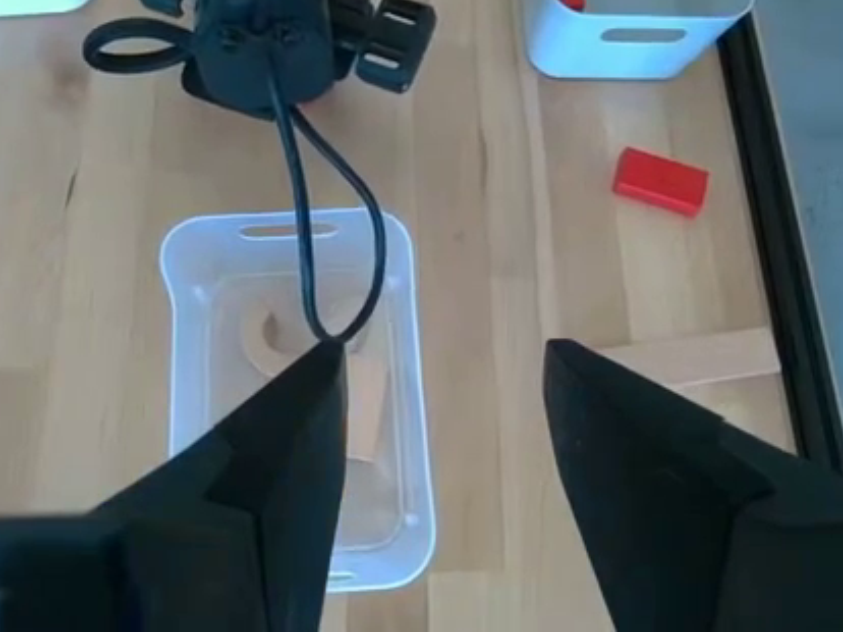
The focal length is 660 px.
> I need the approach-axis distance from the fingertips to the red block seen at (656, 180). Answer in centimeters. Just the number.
36.0
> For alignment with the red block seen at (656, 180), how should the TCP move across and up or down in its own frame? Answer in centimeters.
right: 17.7 / down: 5.5
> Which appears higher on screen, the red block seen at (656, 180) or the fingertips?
the red block seen at (656, 180)
